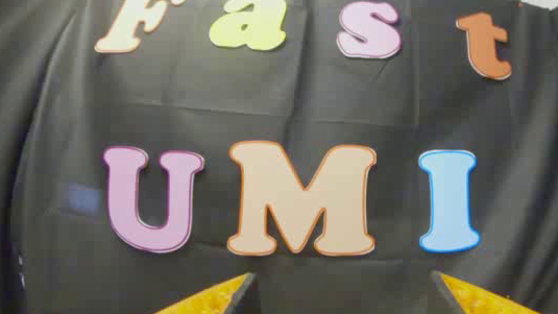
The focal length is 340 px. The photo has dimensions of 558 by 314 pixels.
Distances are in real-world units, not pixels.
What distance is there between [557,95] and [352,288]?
0.898 metres

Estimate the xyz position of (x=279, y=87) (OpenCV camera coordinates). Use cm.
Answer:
(-0.4, -20.6, 86.9)

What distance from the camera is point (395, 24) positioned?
89.5 centimetres

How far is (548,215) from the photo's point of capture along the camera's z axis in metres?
0.743

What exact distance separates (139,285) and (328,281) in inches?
19.46

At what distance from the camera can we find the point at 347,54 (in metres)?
0.878

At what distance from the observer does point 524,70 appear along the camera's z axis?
0.832m

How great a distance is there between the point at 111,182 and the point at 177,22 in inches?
22.11

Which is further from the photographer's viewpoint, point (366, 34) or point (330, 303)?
point (366, 34)

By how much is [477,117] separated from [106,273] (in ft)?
3.736

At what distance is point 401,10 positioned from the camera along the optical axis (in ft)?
2.965

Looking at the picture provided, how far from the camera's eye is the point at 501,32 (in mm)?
871

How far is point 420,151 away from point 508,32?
61.0 centimetres

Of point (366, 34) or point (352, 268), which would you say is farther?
point (366, 34)

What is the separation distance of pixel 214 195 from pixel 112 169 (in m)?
0.308

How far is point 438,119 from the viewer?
0.827m

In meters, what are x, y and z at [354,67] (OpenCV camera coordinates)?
(0.195, -0.277, 0.872)

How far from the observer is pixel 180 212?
826mm

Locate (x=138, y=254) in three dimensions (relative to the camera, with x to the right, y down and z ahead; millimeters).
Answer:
(-380, 285, 811)

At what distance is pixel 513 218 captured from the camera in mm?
742
